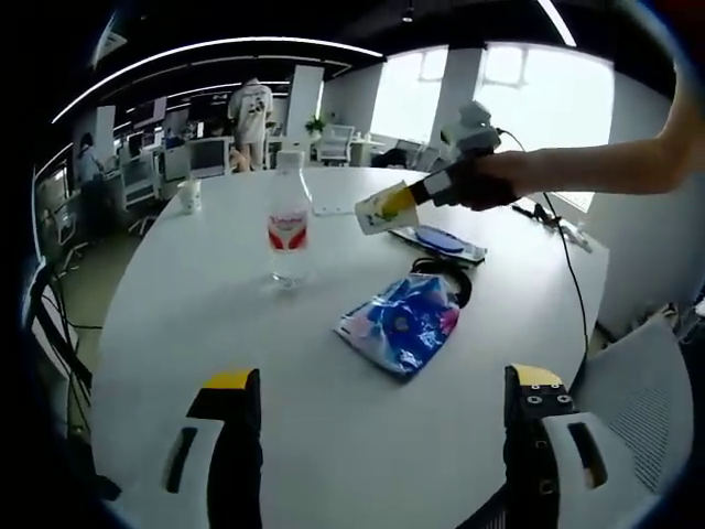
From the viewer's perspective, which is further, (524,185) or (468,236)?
(468,236)

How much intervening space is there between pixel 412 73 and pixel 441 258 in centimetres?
401.9

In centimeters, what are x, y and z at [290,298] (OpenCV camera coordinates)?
(-10.9, 3.5, 28.8)

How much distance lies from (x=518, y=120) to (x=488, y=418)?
9.312 ft

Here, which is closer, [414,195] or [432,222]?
[414,195]

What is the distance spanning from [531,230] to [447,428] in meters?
0.868

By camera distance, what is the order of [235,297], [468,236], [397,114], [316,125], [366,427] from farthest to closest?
[397,114] → [316,125] → [468,236] → [235,297] → [366,427]

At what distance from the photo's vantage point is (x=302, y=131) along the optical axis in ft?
15.137

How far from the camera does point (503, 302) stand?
34.9 cm

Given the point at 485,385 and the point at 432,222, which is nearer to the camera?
the point at 485,385

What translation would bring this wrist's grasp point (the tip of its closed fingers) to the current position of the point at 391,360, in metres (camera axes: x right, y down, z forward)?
(0.019, 0.037, 0.091)

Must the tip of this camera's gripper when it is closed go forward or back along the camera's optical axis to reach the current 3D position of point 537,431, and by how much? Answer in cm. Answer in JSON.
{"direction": "back", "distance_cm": 7.3}

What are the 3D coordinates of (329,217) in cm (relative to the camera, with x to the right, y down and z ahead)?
(-10.1, -12.2, 51.5)

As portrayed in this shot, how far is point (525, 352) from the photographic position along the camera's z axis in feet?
0.854

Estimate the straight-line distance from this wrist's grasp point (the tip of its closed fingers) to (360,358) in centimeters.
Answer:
11.5

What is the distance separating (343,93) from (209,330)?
19.458 feet

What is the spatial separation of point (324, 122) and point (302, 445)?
363.6cm

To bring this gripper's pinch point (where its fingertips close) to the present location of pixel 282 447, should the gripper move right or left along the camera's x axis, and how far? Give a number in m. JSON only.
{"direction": "left", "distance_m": 0.073}

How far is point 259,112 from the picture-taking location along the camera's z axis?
178.9cm

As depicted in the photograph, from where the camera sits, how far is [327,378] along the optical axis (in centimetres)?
20.5

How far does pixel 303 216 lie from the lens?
0.826 feet

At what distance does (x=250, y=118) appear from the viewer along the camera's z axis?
1.767 meters

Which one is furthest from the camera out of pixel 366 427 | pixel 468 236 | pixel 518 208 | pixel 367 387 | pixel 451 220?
pixel 518 208

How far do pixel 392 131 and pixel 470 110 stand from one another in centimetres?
396.3

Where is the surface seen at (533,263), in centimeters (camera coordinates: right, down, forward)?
(41.6, -2.0, 50.7)

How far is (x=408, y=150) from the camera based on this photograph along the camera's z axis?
2.563 metres

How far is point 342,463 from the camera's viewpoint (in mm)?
139
